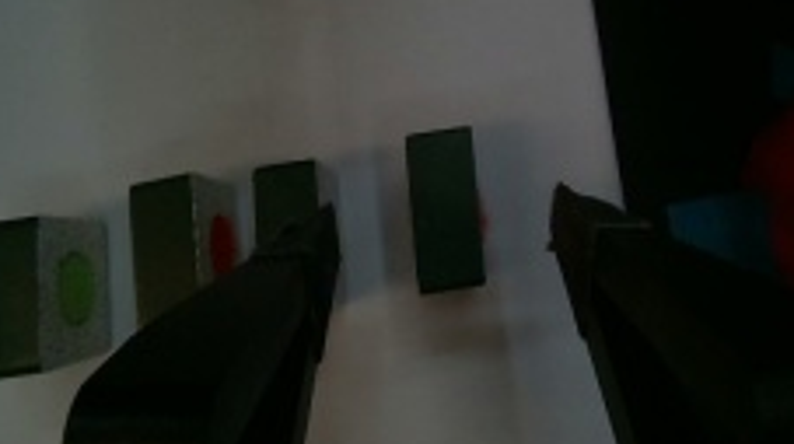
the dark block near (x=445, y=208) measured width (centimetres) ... 1.9
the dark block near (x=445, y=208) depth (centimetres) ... 17.0
